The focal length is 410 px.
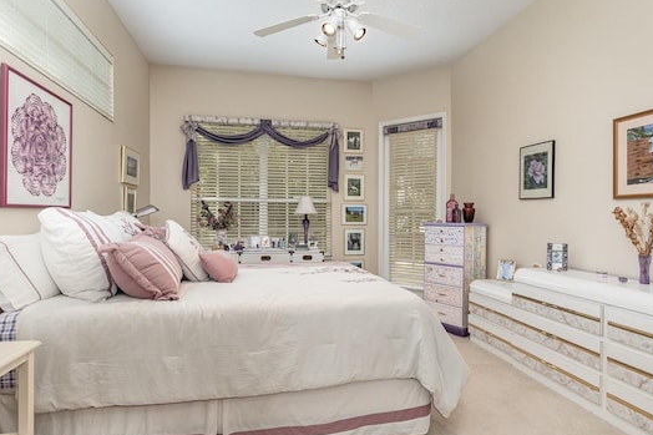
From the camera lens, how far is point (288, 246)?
16.9 feet

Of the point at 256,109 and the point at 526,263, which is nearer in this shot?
the point at 526,263

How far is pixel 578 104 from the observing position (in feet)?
9.51

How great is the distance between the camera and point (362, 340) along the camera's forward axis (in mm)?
2050

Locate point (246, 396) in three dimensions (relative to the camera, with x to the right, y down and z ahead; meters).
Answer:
(-0.38, 0.85, 2.00)

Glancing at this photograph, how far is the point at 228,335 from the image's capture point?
1.95 meters

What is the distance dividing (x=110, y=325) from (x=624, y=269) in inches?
116

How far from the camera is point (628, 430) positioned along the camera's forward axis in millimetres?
2162

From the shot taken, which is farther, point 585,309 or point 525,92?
point 525,92

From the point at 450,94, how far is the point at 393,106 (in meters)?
0.77

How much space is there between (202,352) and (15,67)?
1697 mm

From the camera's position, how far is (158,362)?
6.19ft

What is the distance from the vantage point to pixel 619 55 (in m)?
2.53

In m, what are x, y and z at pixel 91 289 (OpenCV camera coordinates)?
(-1.11, 0.34, 2.01)

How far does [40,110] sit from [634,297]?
3.39m

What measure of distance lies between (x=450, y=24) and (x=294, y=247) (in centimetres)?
301

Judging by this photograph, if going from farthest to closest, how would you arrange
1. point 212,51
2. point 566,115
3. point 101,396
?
point 212,51 → point 566,115 → point 101,396

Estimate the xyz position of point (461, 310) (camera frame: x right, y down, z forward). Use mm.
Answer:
(1324, 907, 3947)

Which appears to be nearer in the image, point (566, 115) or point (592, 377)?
point (592, 377)

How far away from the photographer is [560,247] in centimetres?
298

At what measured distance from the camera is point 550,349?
2.74 m

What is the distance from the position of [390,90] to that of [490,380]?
3.71m

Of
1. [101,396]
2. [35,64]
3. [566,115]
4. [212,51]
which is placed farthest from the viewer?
[212,51]
